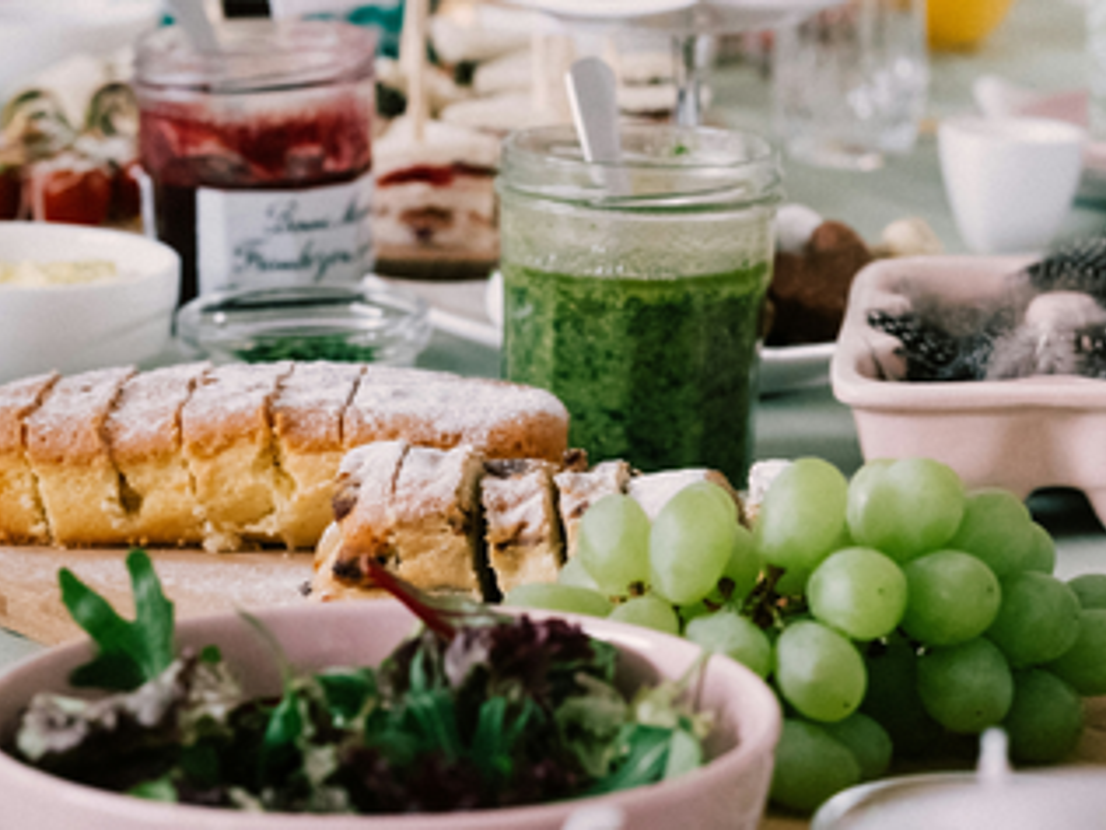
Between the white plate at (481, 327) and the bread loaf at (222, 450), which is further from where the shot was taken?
the white plate
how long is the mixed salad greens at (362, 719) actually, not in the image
13.7 centimetres
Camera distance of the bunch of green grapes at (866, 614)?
62.2 centimetres
